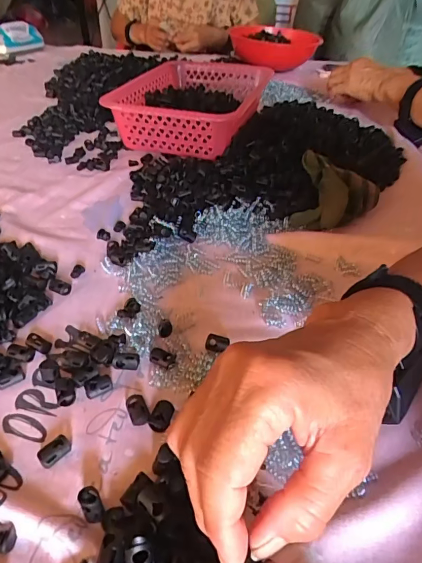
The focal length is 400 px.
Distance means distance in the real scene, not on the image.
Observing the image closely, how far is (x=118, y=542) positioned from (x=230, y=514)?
90 millimetres

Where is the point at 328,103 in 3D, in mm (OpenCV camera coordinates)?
(237, -360, 808)

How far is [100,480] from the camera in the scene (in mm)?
254

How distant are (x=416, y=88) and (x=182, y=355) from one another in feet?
2.00

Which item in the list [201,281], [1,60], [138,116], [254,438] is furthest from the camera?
[1,60]

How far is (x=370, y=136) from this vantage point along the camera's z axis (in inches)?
25.58

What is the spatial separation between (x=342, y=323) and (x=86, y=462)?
0.18 m

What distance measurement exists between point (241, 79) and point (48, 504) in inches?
29.91

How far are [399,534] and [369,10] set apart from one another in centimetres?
185.9

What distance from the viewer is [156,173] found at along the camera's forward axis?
53.7 cm

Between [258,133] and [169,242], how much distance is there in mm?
283

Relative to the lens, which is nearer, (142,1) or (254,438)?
(254,438)

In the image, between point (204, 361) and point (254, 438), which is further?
point (204, 361)

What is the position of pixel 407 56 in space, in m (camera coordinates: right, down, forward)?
(0.842, -0.966, 1.717)

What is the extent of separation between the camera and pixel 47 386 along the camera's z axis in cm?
30.5

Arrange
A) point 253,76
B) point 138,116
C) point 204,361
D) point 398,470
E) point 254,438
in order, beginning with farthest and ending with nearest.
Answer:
1. point 253,76
2. point 138,116
3. point 204,361
4. point 398,470
5. point 254,438

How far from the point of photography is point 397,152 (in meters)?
0.63

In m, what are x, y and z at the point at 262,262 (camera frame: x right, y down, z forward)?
(0.055, -0.020, 0.425)

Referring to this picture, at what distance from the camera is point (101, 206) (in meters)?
0.51

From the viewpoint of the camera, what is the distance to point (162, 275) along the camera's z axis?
1.324 ft

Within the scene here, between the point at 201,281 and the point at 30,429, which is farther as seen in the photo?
the point at 201,281

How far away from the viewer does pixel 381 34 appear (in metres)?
1.56

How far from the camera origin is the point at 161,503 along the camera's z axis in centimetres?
22.9
